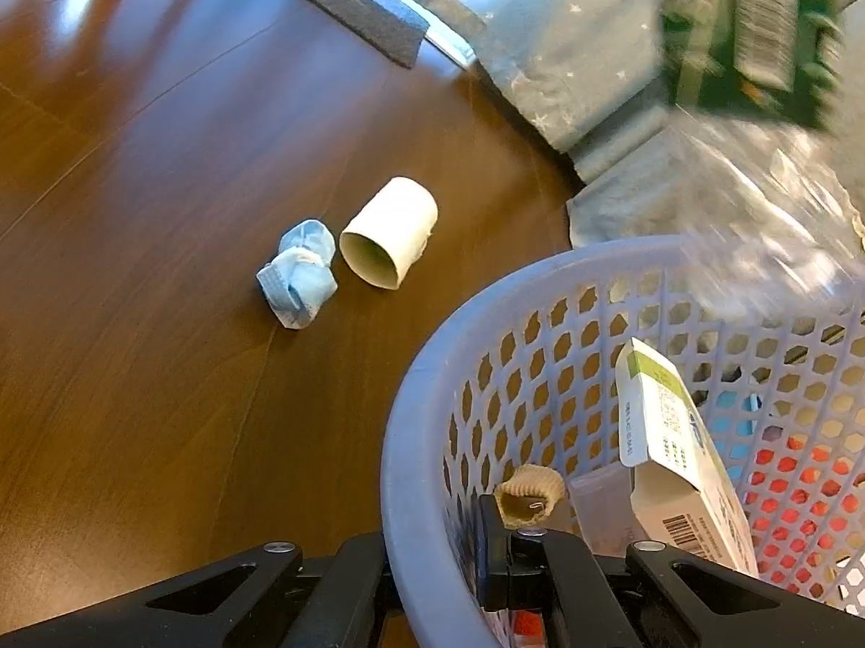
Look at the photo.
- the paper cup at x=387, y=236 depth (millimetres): 299
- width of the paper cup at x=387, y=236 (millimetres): 58
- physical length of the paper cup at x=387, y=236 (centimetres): 9.1
